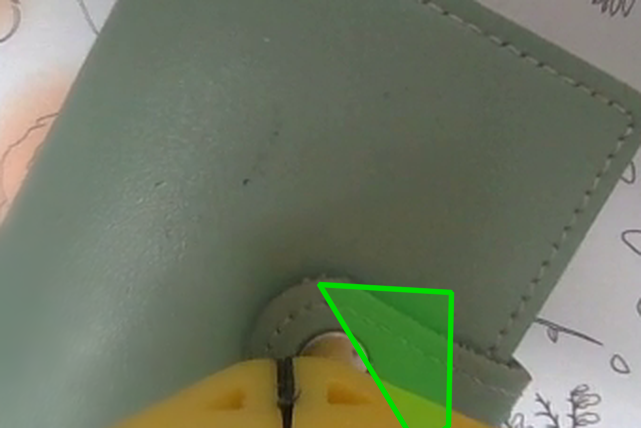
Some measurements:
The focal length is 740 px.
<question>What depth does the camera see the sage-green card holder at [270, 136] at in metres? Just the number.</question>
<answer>0.102</answer>
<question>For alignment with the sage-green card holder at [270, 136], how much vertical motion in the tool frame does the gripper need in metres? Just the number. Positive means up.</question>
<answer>0.026</answer>
